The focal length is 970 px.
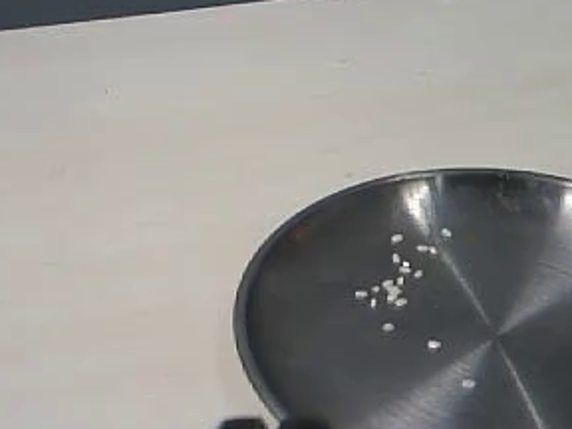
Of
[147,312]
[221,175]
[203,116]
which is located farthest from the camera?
[203,116]

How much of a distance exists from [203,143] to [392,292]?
0.160 metres

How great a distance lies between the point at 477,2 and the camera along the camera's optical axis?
658 mm

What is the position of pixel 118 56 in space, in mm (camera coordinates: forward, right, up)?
(608, -105, 98)

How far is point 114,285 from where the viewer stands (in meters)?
0.418

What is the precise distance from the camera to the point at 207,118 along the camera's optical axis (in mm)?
538

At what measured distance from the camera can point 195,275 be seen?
42.1 centimetres

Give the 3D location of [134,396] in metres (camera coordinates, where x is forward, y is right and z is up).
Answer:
(0.362, -0.057, -0.068)

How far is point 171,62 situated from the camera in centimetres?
60.0

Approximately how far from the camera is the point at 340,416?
1.133 feet

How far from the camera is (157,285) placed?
417mm

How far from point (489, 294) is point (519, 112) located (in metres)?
0.163

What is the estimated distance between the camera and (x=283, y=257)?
409 millimetres

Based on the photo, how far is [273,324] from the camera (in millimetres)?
381

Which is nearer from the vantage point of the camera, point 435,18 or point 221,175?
point 221,175

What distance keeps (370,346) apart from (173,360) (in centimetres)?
7.6

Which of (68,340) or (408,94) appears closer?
(68,340)

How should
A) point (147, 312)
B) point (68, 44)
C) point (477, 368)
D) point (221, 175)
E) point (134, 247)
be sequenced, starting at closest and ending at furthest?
point (477, 368) → point (147, 312) → point (134, 247) → point (221, 175) → point (68, 44)

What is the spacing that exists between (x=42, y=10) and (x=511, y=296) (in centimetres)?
69.4

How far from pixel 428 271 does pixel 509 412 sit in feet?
0.274

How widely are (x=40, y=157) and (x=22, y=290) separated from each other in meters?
0.112

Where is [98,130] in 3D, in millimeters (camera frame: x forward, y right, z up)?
(532, -103, 46)
